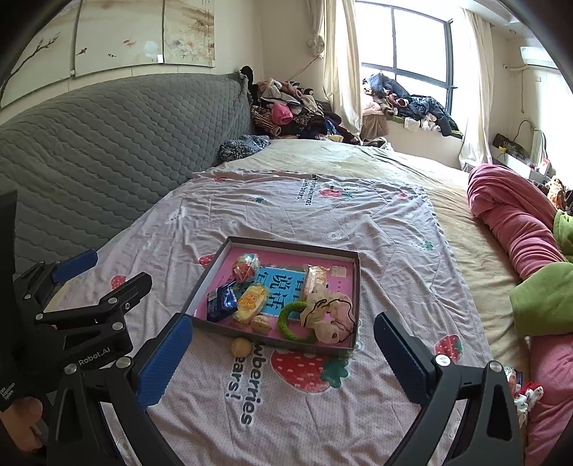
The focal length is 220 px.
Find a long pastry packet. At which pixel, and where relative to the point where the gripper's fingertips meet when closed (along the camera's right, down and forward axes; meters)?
(314,280), offset (0.056, 0.020, 0.280)

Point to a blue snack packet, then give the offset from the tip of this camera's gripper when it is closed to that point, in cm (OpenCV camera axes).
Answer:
(221,300), offset (-11.1, 5.0, 23.8)

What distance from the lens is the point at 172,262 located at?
50.0 cm

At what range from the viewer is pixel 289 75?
6.352 feet

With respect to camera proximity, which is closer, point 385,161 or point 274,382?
point 274,382

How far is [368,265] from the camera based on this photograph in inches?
18.45

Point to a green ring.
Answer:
[294, 321]

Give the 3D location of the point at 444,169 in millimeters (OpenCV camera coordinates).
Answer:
(1077, -545, 1110)

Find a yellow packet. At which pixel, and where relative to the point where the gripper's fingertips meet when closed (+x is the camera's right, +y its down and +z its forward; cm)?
(253, 300), offset (-5.7, 5.2, 25.3)

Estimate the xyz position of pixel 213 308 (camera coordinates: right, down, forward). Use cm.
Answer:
(-12.3, 10.2, 36.4)

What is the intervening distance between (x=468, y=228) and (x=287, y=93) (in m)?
1.833

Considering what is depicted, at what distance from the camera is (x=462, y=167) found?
1859 mm

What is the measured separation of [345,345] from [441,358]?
0.937 ft

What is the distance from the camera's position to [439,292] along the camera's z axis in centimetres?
39.3

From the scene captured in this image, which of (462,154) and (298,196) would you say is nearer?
(298,196)

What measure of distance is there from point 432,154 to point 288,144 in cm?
202.4

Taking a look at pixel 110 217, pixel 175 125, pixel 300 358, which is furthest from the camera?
pixel 175 125

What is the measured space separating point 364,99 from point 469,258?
2326mm

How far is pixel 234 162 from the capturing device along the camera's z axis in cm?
110.9

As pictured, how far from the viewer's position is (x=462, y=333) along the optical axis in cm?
30.6

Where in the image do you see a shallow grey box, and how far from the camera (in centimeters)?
(294, 247), 50.0 centimeters

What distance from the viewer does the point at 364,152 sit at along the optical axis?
124.3cm

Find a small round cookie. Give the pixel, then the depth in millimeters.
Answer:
(240,346), 328 millimeters
